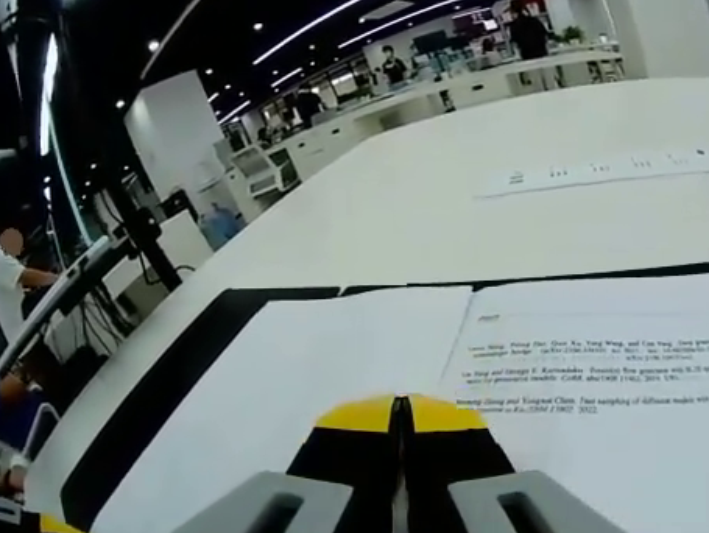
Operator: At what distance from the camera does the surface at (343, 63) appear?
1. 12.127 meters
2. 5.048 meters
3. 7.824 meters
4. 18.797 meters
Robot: 2
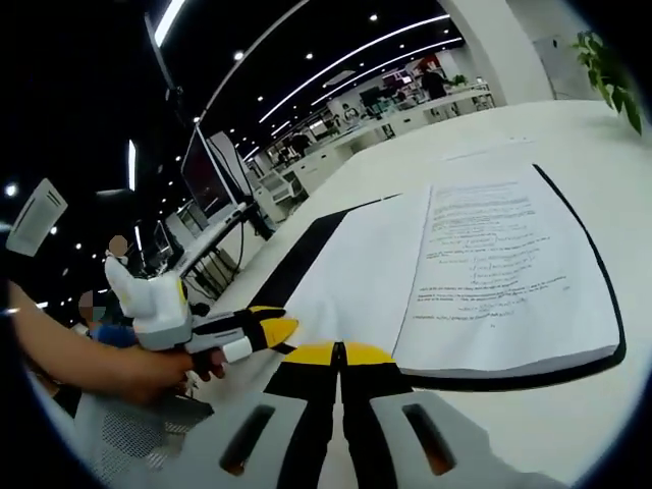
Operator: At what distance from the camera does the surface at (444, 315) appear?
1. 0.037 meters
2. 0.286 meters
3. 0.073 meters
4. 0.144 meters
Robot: 4
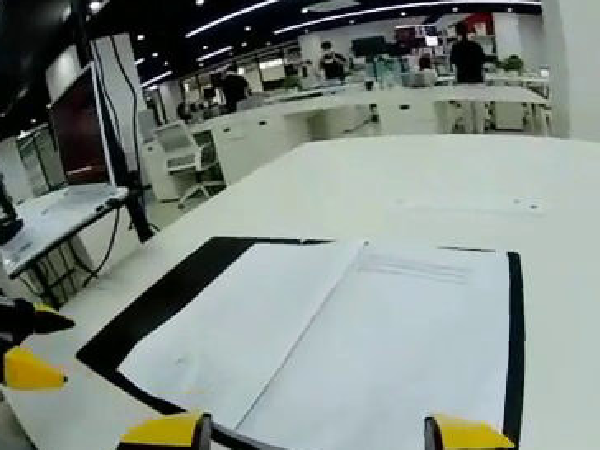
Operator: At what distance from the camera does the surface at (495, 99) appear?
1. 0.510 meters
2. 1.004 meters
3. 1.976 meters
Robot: 3
